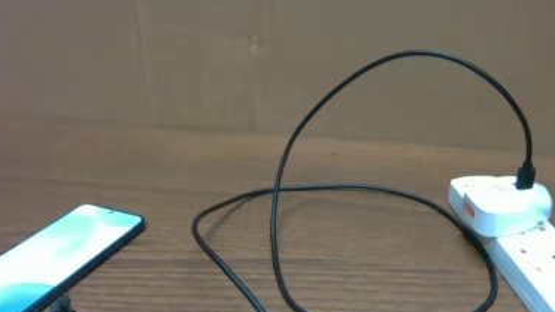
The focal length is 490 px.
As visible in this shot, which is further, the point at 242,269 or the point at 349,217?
the point at 349,217

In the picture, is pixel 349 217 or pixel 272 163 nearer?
pixel 349 217

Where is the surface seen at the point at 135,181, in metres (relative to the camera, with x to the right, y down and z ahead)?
(-0.151, 0.028, 0.547)

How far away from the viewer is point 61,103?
2.325ft

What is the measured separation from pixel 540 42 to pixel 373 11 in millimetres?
198

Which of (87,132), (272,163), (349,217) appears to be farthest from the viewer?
(87,132)

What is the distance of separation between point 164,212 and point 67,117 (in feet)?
1.02

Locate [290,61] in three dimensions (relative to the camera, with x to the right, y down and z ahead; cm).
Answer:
(1.8, -11.7, 60.7)

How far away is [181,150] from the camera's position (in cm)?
61.7

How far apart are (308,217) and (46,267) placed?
221mm

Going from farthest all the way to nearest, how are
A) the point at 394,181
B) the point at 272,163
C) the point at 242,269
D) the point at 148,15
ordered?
1. the point at 148,15
2. the point at 272,163
3. the point at 394,181
4. the point at 242,269

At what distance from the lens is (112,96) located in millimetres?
685

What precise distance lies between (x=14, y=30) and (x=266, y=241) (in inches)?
18.71

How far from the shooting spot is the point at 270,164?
1.872 ft

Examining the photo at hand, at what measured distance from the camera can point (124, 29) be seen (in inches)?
25.20

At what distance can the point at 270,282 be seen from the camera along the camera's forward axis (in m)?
0.39

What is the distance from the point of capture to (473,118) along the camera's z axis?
1.908 feet

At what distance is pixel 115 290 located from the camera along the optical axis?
38.6cm

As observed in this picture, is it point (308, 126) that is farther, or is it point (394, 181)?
point (308, 126)

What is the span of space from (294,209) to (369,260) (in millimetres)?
104

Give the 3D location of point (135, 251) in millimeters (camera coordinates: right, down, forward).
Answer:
(-120, 82, 431)

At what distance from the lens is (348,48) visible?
0.58m

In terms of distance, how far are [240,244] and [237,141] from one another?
0.735 ft
